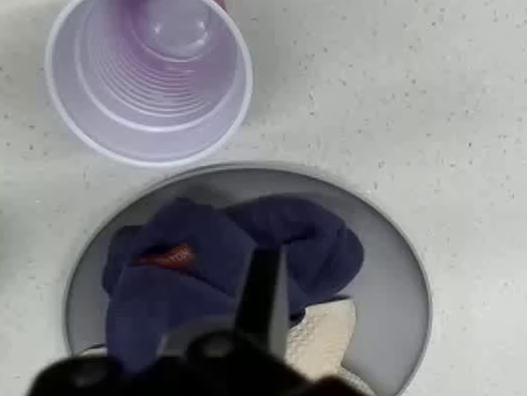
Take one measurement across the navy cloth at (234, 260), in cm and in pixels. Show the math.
Physical size ~ 15.5 cm
Opposite edges: (110, 300), (344, 225)
Size in pixels = sqrt((344 - 110)**2 + (300 - 225)**2) = 246 px
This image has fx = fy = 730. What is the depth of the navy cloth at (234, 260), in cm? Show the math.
Distance from the camera = focal length * physical size / size in pixels = 730 * 15.5 / 246 = 46.0 cm
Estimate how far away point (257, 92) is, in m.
0.46
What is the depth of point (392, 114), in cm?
48.0
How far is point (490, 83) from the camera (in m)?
0.48
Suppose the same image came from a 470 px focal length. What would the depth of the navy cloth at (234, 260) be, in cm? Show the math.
Distance from the camera = focal length * physical size / size in pixels = 470 * 15.5 / 246 = 29.6 cm
